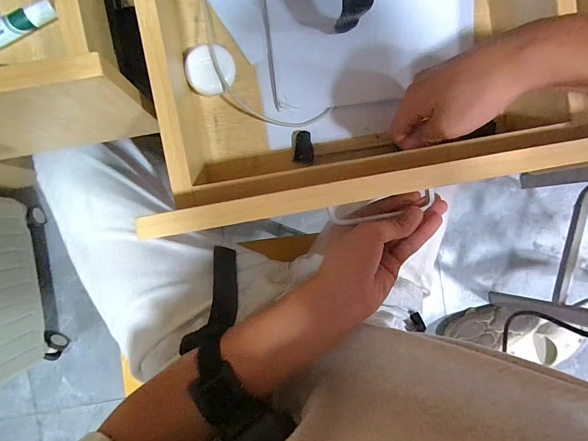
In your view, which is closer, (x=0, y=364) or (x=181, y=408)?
(x=181, y=408)

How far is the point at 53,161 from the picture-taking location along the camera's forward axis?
1.412 feet

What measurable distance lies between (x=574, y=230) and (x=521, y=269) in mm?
266

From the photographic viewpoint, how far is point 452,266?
0.991 meters

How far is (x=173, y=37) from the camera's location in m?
0.350

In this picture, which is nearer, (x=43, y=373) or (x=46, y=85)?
(x=46, y=85)

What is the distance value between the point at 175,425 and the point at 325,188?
226mm

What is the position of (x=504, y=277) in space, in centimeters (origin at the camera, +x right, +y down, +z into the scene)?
(60.7, 16.4, 99.4)

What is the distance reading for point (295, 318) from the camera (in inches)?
10.92

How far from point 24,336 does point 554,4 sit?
108.0 cm

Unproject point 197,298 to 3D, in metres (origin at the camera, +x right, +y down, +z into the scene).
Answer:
(-0.118, 0.096, 0.415)

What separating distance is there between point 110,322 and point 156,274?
8.0 centimetres

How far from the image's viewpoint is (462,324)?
3.121ft

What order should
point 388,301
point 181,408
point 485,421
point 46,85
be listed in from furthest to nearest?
point 388,301 > point 181,408 > point 46,85 > point 485,421

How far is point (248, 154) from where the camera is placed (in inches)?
14.38

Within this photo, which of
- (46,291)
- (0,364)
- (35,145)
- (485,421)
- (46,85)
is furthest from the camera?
(46,291)

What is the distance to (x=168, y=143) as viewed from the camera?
0.911ft

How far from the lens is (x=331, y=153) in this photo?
366mm

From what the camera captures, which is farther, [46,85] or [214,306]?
[214,306]

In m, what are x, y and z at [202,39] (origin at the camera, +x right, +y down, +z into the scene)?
(-0.094, -0.186, 0.359)

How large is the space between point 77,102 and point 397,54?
0.299 metres

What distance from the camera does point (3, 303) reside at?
2.456 feet

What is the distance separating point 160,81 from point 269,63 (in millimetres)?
127
